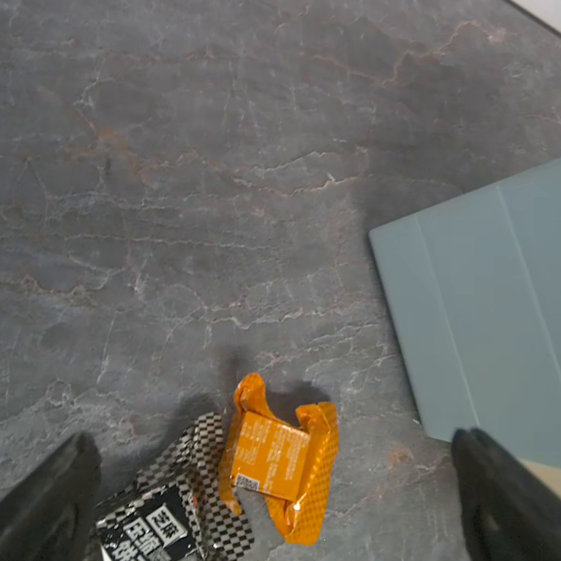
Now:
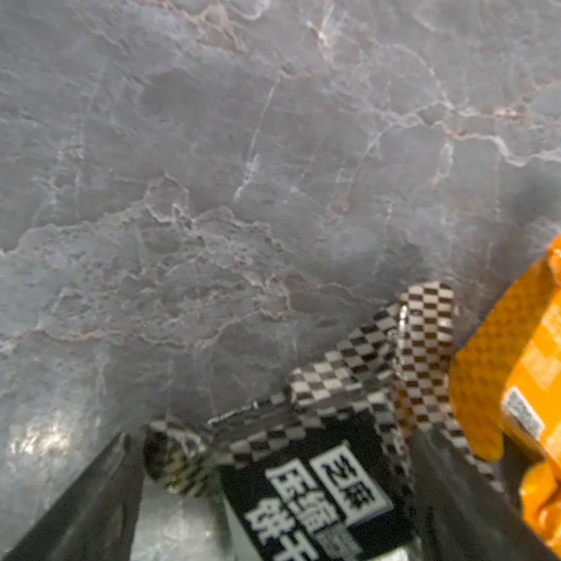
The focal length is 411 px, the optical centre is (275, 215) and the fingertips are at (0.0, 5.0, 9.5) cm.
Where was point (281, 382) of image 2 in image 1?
[131, 479]
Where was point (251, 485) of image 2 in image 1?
[115, 535]
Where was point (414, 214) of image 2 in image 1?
[195, 366]
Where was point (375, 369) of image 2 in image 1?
[181, 463]
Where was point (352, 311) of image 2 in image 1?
[168, 426]
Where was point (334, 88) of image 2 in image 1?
[145, 313]
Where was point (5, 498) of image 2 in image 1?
out of view
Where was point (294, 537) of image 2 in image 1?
[137, 559]
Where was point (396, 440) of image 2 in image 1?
[189, 497]
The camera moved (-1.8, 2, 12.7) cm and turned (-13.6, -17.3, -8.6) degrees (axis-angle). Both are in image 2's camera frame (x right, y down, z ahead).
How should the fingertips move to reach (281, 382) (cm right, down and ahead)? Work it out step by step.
Match in image 1: (131, 479)
Lens distortion: small, but non-square pixels can throw off triangulation
Depth ≈ 10.7 cm
Right of the camera ≈ 0.2 cm
Down from the camera ≈ 4.1 cm
Offset = (right, down, depth) - fingertips = (0.2, 4.1, 10.7) - (0.0, 5.0, 9.5) = (0.2, -0.9, 1.2) cm
Between the fingers? maybe
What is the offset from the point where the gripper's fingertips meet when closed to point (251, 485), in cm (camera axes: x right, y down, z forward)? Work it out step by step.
Match in image 1: (115, 535)
Lens distortion: small, but non-square pixels can throw off triangulation
Depth ≈ 8.6 cm
Right of the camera ≈ -0.5 cm
Down from the camera ≈ 5.3 cm
Offset = (right, down, depth) - fingertips = (-0.5, 5.3, 8.6) - (0.0, 5.0, 9.5) = (-0.5, 0.3, -0.9) cm
Between the fingers? yes
